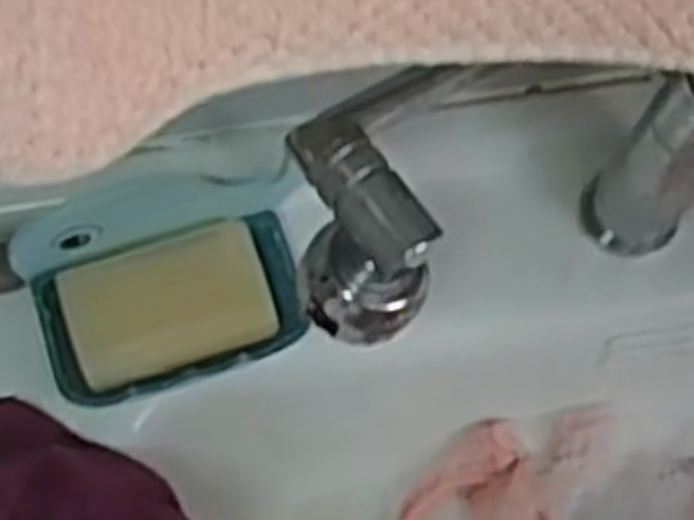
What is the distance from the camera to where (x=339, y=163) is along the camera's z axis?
0.46 m

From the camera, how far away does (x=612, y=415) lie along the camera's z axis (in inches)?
28.35

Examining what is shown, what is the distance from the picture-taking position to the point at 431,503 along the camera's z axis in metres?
0.72

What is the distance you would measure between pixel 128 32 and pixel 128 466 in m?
0.38

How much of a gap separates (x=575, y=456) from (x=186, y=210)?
0.877 ft

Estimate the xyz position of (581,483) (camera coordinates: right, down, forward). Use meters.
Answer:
(0.132, 0.127, 0.723)

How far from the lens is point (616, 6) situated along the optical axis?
0.979 ft

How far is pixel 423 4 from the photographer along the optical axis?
279 millimetres

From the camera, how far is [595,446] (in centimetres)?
72.1

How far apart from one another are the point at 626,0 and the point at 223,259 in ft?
1.21

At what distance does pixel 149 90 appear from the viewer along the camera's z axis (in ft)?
0.83

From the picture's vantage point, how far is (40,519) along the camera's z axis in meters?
0.56

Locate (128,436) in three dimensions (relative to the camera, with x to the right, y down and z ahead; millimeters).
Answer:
(-105, 84, 598)

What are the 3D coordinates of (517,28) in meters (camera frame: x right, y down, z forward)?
(0.039, -0.054, 0.296)

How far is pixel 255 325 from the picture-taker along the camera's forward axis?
0.63m
